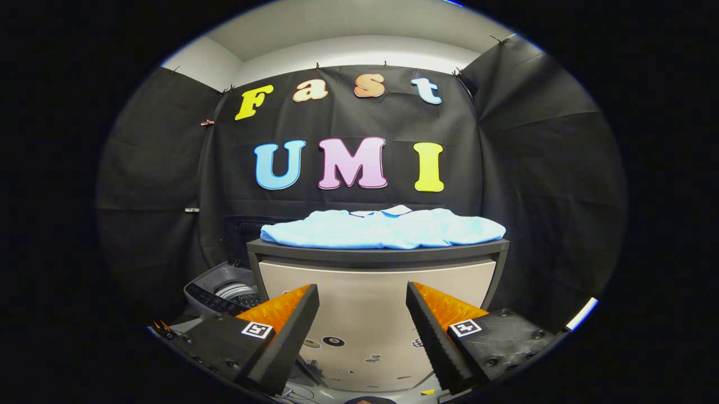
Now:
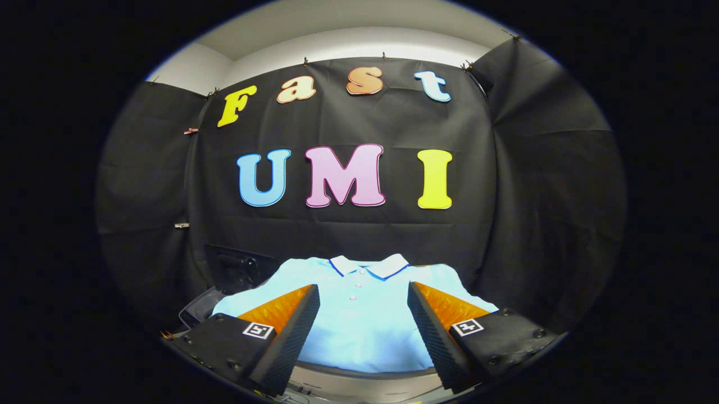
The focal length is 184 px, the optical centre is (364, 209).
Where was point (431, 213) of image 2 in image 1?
[426, 195]
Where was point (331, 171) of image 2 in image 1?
[341, 158]
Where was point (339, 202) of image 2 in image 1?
[348, 185]
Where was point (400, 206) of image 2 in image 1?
[400, 189]
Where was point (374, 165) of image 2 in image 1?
[378, 154]
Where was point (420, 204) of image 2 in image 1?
[417, 187]
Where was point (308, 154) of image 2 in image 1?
[321, 144]
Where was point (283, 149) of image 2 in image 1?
[299, 140]
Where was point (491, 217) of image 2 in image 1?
[479, 200]
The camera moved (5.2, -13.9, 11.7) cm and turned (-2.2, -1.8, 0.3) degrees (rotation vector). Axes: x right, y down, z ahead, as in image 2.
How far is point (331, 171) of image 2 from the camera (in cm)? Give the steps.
Match in image 1: (341, 158)
Lens distortion: too large to triangulate
Estimated depth ~ 77.0 cm
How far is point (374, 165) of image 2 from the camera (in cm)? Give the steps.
Match in image 1: (378, 154)
Lens distortion: too large to triangulate
Estimated depth ~ 75.5 cm
